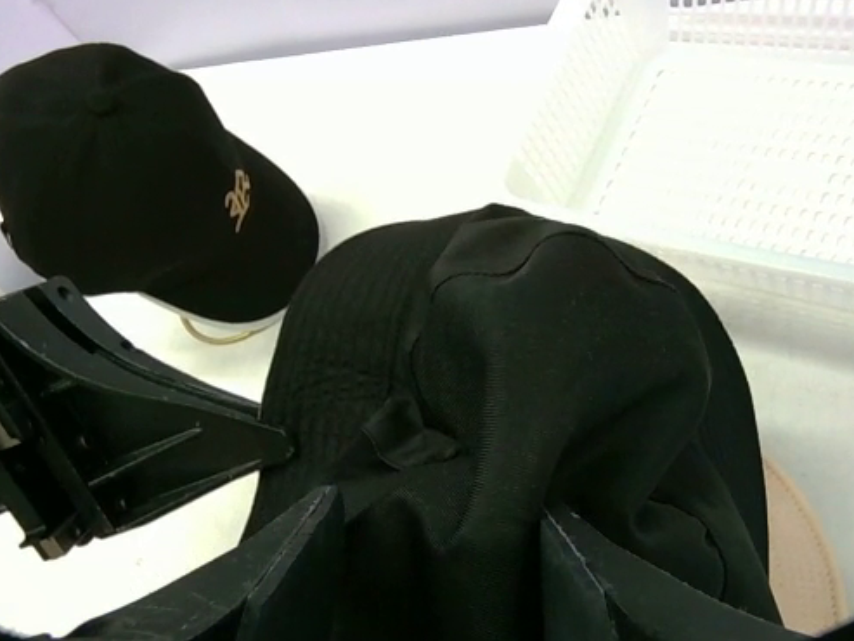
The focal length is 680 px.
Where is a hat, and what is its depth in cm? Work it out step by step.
Pixel: (125, 191)
Edges: (106, 292), (191, 79)
Size in the image = sqrt((191 - 106)^2 + (292 - 79)^2) = 229 px
True size ≈ 16.7 cm
Depth = focal length * true size / size in the image = 680 * 16.7 / 229 = 49.6 cm
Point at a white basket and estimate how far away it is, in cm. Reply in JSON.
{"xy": [787, 144], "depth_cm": 49.5}
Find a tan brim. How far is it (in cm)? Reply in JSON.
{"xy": [806, 581], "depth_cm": 39.9}
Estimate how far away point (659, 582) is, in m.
0.090
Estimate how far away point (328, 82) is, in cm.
71.9
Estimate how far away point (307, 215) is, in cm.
61.8
